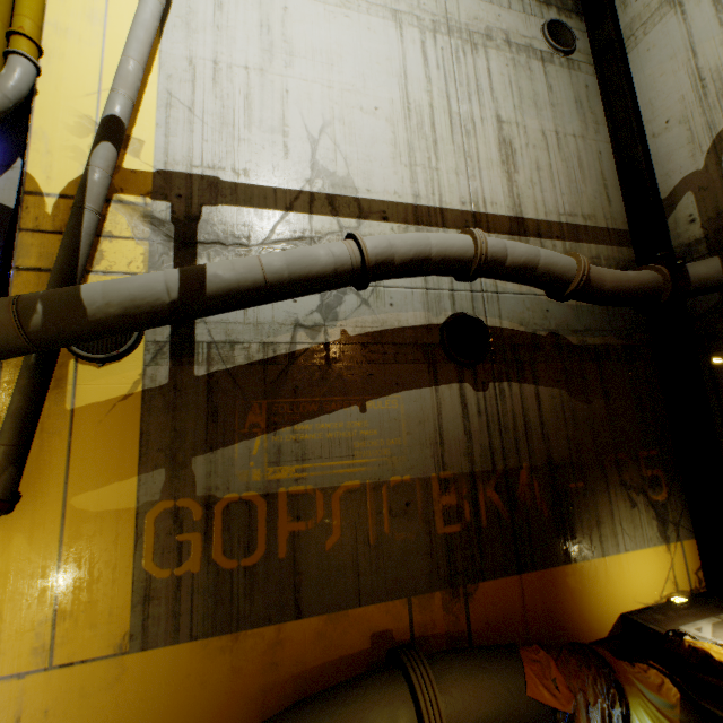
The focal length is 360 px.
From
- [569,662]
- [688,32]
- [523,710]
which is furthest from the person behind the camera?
[688,32]

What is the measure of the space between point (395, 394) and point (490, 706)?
3238 mm

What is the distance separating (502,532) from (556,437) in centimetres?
167

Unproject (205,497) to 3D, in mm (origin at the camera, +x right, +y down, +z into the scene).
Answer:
(-1763, 1534, 4074)

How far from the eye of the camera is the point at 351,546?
4402 millimetres

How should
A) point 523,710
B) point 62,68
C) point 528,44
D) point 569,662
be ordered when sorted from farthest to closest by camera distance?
1. point 528,44
2. point 62,68
3. point 569,662
4. point 523,710

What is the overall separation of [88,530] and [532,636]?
18.2ft

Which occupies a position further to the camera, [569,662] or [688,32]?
[688,32]

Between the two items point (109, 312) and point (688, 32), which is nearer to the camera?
point (109, 312)

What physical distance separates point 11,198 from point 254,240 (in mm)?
3005

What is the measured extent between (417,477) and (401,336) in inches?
76.1

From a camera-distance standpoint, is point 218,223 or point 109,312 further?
point 218,223

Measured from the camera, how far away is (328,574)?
4270 mm

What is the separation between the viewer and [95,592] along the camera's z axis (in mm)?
3648

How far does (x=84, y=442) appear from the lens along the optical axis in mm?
3867

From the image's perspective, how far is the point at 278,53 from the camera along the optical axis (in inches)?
216

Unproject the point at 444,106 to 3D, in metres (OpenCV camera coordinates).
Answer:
(1.42, -4.36, 6.19)

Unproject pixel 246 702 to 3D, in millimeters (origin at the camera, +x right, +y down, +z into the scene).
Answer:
(-1210, 3594, 3814)

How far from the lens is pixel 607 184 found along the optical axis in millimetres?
6938

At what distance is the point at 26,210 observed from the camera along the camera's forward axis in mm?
4145

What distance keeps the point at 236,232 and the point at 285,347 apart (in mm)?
1669

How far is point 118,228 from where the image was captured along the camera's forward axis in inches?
172

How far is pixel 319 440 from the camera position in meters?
4.54
